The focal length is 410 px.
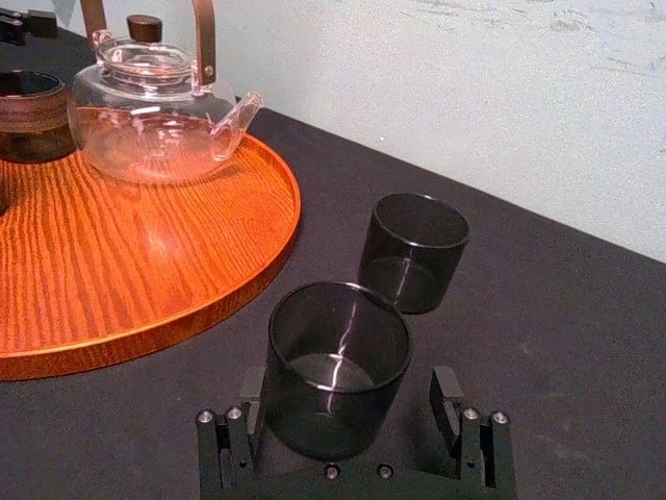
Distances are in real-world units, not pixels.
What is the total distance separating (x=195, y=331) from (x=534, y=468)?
0.648 feet

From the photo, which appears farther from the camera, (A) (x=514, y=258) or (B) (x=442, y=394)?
(A) (x=514, y=258)

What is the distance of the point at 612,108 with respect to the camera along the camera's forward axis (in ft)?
1.198

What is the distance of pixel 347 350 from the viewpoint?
23.4cm

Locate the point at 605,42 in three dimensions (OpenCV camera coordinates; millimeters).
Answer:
(230, -183, 346)

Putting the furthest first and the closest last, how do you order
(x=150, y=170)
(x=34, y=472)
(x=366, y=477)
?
(x=150, y=170), (x=34, y=472), (x=366, y=477)

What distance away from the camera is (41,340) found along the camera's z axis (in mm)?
221

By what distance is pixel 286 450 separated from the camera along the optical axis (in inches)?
7.74

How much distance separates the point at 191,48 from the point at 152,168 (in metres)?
0.348

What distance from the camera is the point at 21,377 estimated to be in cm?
20.4

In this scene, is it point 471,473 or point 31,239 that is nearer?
point 471,473

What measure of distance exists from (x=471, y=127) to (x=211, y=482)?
0.416 metres

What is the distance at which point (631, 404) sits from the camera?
0.247 metres

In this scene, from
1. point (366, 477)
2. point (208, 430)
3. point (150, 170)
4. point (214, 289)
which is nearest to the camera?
point (366, 477)

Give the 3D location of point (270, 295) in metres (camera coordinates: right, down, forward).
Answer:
(-0.044, 0.026, 0.278)

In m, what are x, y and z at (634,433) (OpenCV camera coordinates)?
(0.170, 0.101, 0.231)

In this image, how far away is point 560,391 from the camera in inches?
9.75

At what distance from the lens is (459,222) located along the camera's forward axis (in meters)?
0.284

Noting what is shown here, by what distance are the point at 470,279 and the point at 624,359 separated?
11.4cm

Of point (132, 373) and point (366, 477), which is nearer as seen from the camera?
point (366, 477)

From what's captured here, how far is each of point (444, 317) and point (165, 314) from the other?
183mm

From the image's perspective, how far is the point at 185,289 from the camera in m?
0.265

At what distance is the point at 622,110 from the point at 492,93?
0.115 meters
